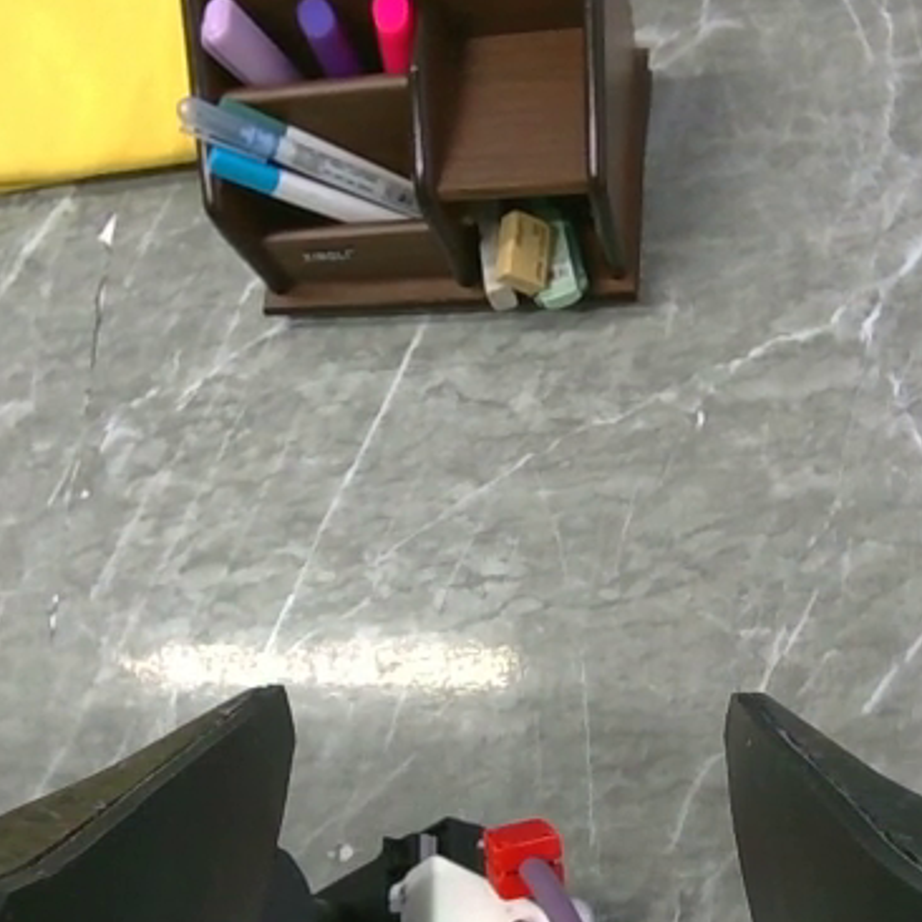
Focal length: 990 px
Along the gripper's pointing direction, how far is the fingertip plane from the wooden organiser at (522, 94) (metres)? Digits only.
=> 0.364
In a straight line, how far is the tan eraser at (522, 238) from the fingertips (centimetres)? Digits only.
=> 36.1
